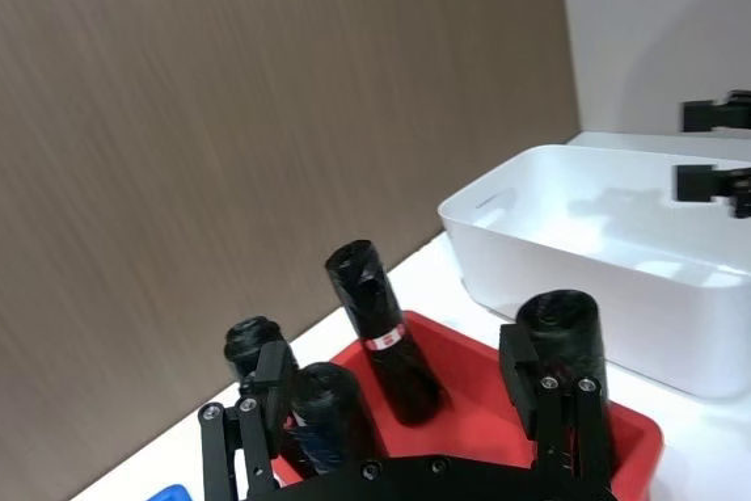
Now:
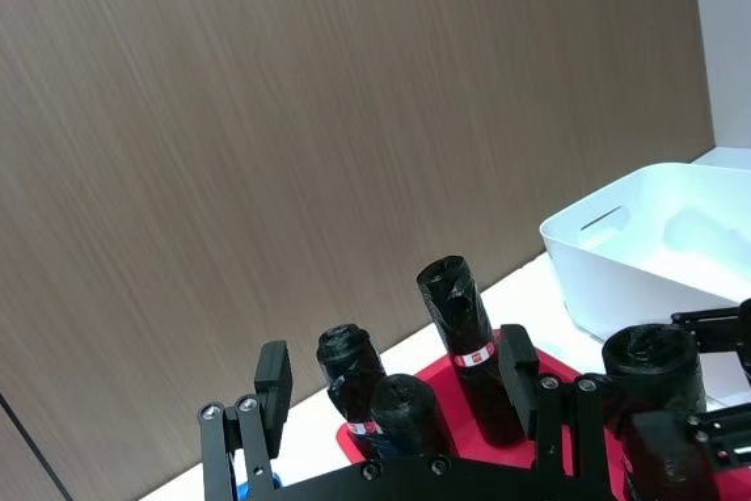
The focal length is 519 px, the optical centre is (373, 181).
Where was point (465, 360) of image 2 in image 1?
[377, 343]
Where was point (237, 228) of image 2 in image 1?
[123, 224]
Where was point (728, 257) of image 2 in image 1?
[601, 228]
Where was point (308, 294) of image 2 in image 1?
[206, 290]
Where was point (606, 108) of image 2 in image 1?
[492, 94]
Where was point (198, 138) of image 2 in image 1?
[73, 124]
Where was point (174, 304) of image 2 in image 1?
[51, 313]
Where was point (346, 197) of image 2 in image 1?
[243, 186]
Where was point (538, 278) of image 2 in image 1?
[435, 259]
